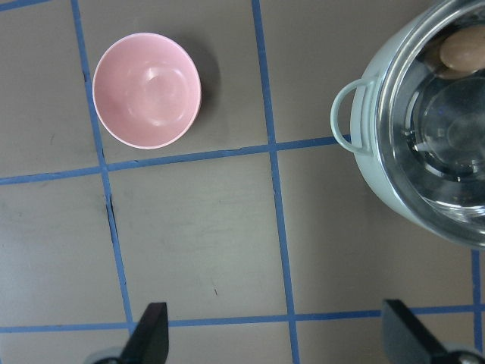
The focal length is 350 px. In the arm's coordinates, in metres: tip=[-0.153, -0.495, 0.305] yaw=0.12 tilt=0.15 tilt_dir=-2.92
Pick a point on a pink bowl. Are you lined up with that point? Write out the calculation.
Pink bowl: at (147, 92)
Where the gripper would land: (287, 199)
Error right in the picture ~ -0.183 m
Error up in the picture ~ 0.140 m
Picture right, in the arm's axes = (cos(yaw), sin(yaw)) = (cos(0.12), sin(0.12)) = (0.993, 0.120)
Picture up, in the arm's axes = (-sin(yaw), cos(yaw)) = (-0.120, 0.993)
Move = error right * picture right + error up * picture up = -0.183 * (0.993, 0.120) + 0.140 * (-0.120, 0.993) = (-0.199, 0.117) m
Target = tip + move = (-0.153, -0.495) + (-0.199, 0.117) = (-0.352, -0.378) m
Length of the move = sqrt((-0.199)**2 + 0.117**2) = 0.231 m
Lined up (within 0.02 m)? 0.231 >= 0.02, so no
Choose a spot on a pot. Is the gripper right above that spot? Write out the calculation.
Pot: at (417, 145)
Where the gripper would land: (287, 199)
Error right in the picture ~ 0.146 m
Error up in the picture ~ 0.070 m
Picture right, in the arm's axes = (cos(yaw), sin(yaw)) = (cos(0.12), sin(0.12)) = (0.993, 0.120)
Picture up, in the arm's axes = (-sin(yaw), cos(yaw)) = (-0.120, 0.993)
Move = error right * picture right + error up * picture up = 0.146 * (0.993, 0.120) + 0.070 * (-0.120, 0.993) = (0.137, 0.087) m
Target = tip + move = (-0.153, -0.495) + (0.137, 0.087) = (-0.016, -0.408) m
Length of the move = sqrt(0.137**2 + 0.087**2) = 0.162 m
Lined up (within 0.02 m)? 0.162 >= 0.02, so no
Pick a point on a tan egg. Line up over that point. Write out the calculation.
Tan egg: at (462, 52)
Where the gripper would land: (287, 199)
Error right in the picture ~ 0.173 m
Error up in the picture ~ 0.162 m
Picture right, in the arm's axes = (cos(yaw), sin(yaw)) = (cos(0.12), sin(0.12)) = (0.993, 0.120)
Picture up, in the arm's axes = (-sin(yaw), cos(yaw)) = (-0.120, 0.993)
Move = error right * picture right + error up * picture up = 0.173 * (0.993, 0.120) + 0.162 * (-0.120, 0.993) = (0.152, 0.182) m
Target = tip + move = (-0.153, -0.495) + (0.152, 0.182) = (-0.001, -0.313) m
Length of the move = sqrt(0.152**2 + 0.182**2) = 0.237 m
Already lined up (within 0.02 m)? 0.237 >= 0.02, so no
